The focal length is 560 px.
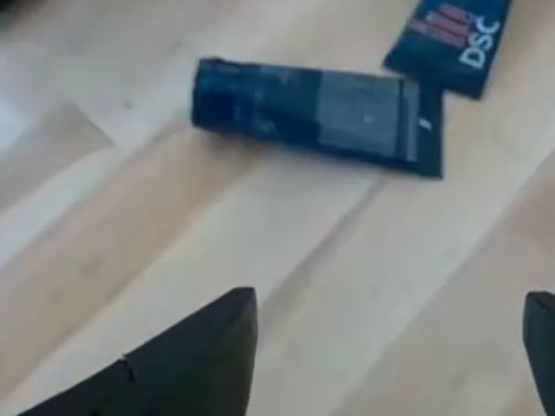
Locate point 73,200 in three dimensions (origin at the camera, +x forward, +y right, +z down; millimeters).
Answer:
(227, -79, -3)

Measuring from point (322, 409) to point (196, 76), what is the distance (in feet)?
0.44

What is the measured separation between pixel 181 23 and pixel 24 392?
163 millimetres

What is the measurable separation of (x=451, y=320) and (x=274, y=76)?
116 mm

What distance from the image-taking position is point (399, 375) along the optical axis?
0.624ft

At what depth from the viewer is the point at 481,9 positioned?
0.23m

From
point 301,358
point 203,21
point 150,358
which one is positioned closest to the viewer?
point 150,358

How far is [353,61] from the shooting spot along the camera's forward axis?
9.50 inches

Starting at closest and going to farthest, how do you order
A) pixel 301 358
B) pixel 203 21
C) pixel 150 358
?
pixel 150 358 → pixel 301 358 → pixel 203 21

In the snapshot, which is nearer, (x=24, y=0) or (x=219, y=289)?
(x=219, y=289)

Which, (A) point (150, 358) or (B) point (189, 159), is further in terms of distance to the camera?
(B) point (189, 159)

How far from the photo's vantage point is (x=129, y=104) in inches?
9.50

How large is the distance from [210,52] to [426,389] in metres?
0.17

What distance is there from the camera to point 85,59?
25.2cm

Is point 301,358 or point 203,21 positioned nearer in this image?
point 301,358

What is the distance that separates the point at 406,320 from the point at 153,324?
91 millimetres

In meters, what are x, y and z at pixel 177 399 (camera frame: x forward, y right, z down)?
(0.070, -0.012, 0.024)

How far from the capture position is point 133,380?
70mm

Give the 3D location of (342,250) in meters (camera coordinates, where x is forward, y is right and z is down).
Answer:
(0.210, 0.025, 0.016)

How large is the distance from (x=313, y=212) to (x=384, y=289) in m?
0.04

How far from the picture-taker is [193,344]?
81mm

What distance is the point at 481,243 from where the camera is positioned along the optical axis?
20.5 cm

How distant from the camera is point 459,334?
0.634 feet
